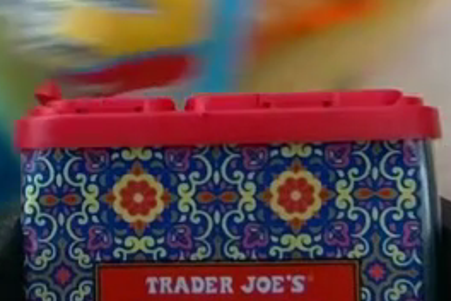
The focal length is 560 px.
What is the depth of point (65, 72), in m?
0.187
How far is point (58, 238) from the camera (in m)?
0.076
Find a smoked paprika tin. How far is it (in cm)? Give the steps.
Location: (226, 243)
Edge pixels: (24, 248), (434, 248)
Span in pixels = 434 − 24 = 410 px
True span ≈ 5.5 cm
Depth = focal length × true span / span in pixels = 560 × 5.5 / 410 = 7.5 cm
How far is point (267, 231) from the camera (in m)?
0.074
